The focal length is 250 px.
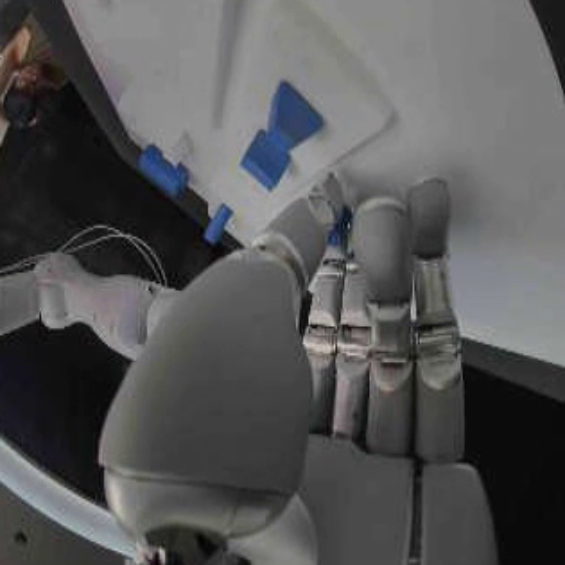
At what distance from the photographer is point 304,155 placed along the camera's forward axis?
120 millimetres

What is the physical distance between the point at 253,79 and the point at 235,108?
0.106ft

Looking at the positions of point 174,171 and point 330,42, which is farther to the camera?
point 174,171

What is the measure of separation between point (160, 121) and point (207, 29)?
0.431 feet

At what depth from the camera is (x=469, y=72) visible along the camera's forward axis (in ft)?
0.157

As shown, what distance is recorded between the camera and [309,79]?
0.081m

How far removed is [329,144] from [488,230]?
3.09 inches

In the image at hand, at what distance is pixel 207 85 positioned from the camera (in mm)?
115

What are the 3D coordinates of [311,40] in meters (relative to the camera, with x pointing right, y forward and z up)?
(0.010, 0.069, 0.068)

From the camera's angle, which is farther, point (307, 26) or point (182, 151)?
point (182, 151)

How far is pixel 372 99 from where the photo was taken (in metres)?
0.075

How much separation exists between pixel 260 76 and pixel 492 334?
0.636ft

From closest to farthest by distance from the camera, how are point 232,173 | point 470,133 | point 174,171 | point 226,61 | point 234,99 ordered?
1. point 470,133
2. point 226,61
3. point 234,99
4. point 232,173
5. point 174,171

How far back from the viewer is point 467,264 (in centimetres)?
11.0

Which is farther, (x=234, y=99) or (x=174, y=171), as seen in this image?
(x=174, y=171)

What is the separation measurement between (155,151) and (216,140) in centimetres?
13.1

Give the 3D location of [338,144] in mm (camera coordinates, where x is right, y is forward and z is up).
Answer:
(24, 99, 48)

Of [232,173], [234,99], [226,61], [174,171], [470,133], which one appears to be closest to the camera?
[470,133]

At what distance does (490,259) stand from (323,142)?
9.3cm

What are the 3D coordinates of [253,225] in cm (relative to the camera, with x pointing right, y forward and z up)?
(-3.3, 27.7, 5.3)

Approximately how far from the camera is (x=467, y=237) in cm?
9.7

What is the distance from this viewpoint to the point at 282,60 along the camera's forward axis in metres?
0.081

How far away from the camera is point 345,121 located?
0.284 ft
